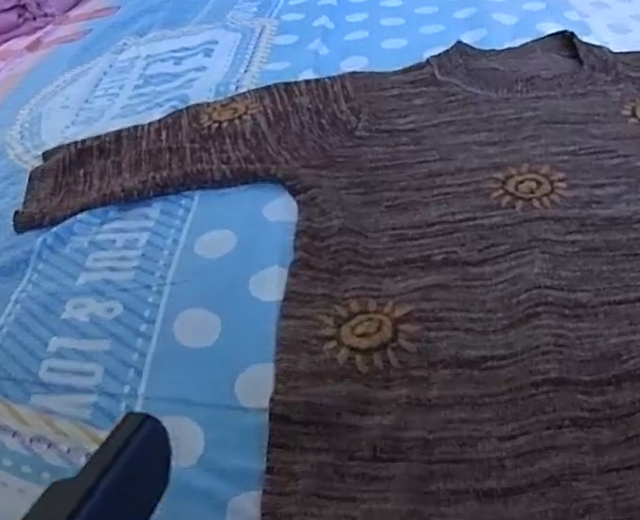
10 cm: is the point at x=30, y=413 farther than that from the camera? Yes.
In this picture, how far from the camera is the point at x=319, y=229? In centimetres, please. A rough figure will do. Maybe 37 cm.
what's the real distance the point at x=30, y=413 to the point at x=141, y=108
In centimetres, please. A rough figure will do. The distance is about 36 cm.
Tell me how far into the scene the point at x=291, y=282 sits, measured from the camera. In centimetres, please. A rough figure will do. Maybe 34 cm.
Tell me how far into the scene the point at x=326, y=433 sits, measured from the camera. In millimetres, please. 267 mm, roughly.
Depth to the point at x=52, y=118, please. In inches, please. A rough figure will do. 24 in, roughly.
